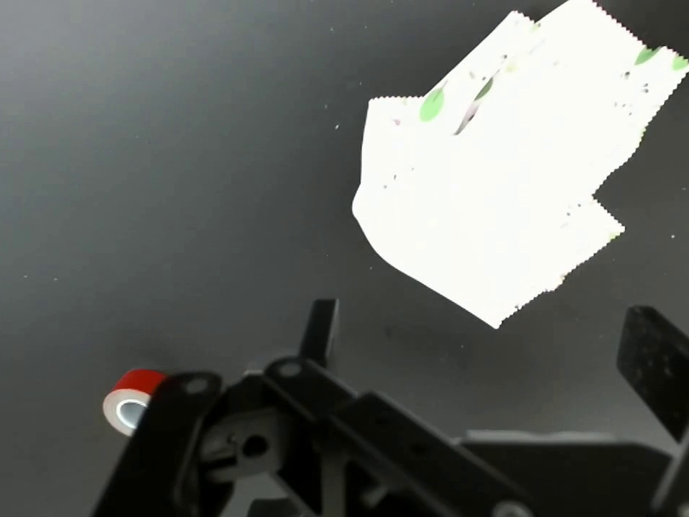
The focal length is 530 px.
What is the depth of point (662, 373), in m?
0.14
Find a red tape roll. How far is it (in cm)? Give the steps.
Location: (126, 400)
Edge pixels: (112, 425), (146, 369)
Size in pixels = sqrt((146 - 112)**2 + (425 - 369)**2) = 66 px
Physical size ~ 5.1 cm
Depth = focal length * physical size / size in pixels = 530 * 5.1 / 66 = 41.0 cm
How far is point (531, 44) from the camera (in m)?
0.28
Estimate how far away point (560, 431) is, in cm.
41.0
